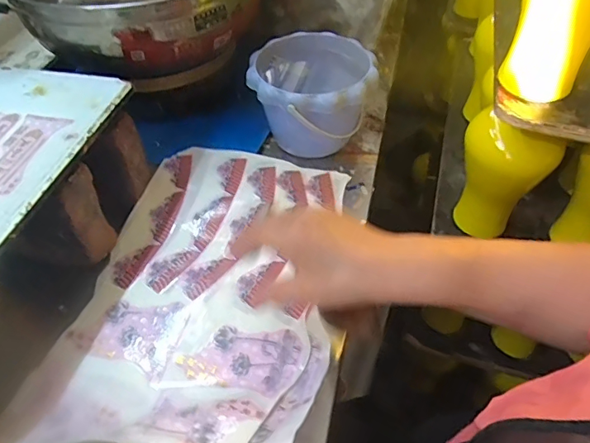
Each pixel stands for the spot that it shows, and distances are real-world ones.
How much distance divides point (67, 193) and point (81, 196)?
0.73 inches

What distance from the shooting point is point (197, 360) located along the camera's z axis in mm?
442

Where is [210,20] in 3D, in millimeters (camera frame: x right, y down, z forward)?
(-99, -235, 552)

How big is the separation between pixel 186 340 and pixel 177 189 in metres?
0.209

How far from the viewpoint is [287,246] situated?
0.375 m

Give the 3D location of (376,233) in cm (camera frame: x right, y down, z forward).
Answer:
(6.8, 1.0, 39.4)

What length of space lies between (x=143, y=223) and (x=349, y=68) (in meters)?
0.338

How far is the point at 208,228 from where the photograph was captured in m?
0.548

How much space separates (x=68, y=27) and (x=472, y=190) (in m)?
0.496

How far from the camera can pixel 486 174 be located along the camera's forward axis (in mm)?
536

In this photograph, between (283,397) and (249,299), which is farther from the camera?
(249,299)

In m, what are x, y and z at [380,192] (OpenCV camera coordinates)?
(0.204, -0.068, 1.127)

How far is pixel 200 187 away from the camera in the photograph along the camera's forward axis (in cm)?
58.9

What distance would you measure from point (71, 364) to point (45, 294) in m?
0.094

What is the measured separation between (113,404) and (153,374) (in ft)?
0.133

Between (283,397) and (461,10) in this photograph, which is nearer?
(283,397)

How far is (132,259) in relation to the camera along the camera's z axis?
1.724 ft

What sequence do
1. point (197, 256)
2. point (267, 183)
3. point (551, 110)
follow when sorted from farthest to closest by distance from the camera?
point (267, 183)
point (197, 256)
point (551, 110)

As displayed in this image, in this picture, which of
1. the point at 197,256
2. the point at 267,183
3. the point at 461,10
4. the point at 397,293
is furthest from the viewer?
the point at 461,10

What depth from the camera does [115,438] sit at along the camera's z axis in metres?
0.328

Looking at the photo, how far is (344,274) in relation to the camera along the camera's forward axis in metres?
0.364

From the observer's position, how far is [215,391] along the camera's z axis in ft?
1.374
